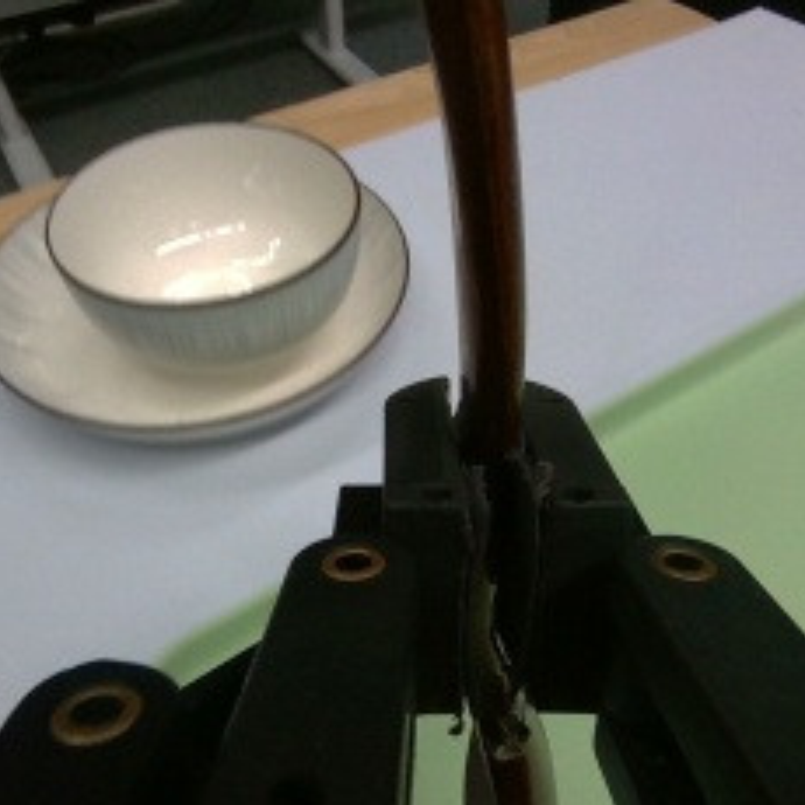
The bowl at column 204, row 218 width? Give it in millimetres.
114 mm
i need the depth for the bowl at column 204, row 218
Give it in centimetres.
33 cm
